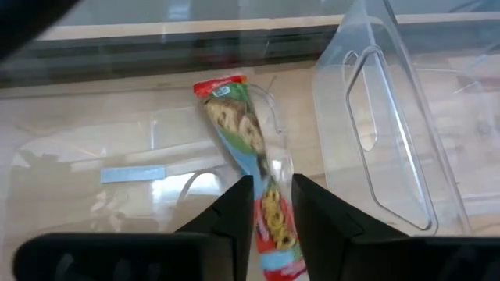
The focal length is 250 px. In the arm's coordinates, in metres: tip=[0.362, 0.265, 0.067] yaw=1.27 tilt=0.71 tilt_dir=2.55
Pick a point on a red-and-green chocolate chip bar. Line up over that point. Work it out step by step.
Red-and-green chocolate chip bar: at (250, 148)
Going straight down, the gripper lands at: (243, 202)
Gap right in the picture ≈ -0.002 m
Gap up in the picture ≈ 0.030 m
Picture right, in the arm's axes = (cos(yaw), sin(yaw)) = (cos(1.27), sin(1.27)) = (0.296, 0.955)
Picture up, in the arm's axes = (-sin(yaw), cos(yaw)) = (-0.955, 0.296)
Move = gap right × picture right + gap up × picture up = -0.002 × (0.296, 0.955) + 0.030 × (-0.955, 0.296) = (-0.029, 0.007) m
Goal = tip + move = (0.362, 0.265) + (-0.029, 0.007) = (0.333, 0.272) m
Length of the move = √((-0.029)² + 0.007²) = 0.030 m
Already lined up (within 0.02 m)? 0.030 ≥ 0.02, so no
